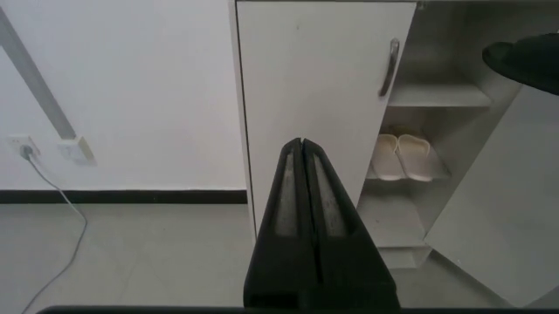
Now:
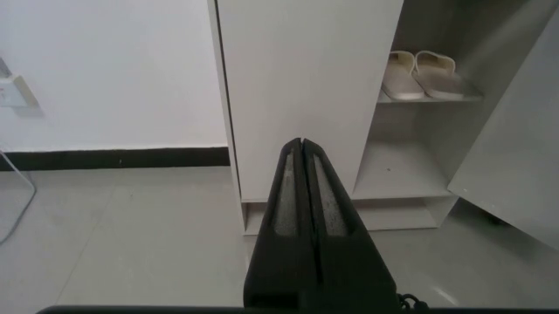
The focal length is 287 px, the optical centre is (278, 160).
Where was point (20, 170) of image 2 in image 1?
[73, 204]
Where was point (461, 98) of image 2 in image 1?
[431, 179]
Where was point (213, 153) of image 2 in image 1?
[232, 194]
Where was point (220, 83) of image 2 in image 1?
[247, 179]
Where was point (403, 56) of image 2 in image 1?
[389, 137]
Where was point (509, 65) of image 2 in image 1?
[467, 160]
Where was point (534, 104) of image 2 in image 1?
[481, 194]
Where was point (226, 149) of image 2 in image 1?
[243, 192]
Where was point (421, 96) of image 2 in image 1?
[400, 177]
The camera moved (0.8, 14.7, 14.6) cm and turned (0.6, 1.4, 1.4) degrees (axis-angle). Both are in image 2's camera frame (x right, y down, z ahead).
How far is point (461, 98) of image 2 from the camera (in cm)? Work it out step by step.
Same point in image 1: (431, 179)
Lens distortion: small
Without the rotation = (431, 179) rotated by (-0.6, -1.4, -1.4) degrees = (423, 178)
Shift in y = 178 - 98 = 80 px
Pixels from centre = 178 - 160 = 18 px
Depth = (focal length · move down - pixels from centre · move ahead) / shift = (287 · 14.7 - 18 · 14.6) / 80 = (4218.9 - 262.8) / 80 = 3956.1 / 80 = 49.5 cm
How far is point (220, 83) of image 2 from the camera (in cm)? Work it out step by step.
Same point in image 1: (247, 179)
Lens distortion: small
Without the rotation = (247, 179) rotated by (-0.6, -1.4, -1.4) degrees = (240, 183)
Shift in y = 183 - 83 = 100 px
Pixels from centre = 183 - 160 = 23 px
Depth = (focal length · move down - pixels from centre · move ahead) / shift = (287 · 14.7 - 23 · 14.6) / 100 = (4218.9 - 335.8) / 100 = 3883.1 / 100 = 38.8 cm
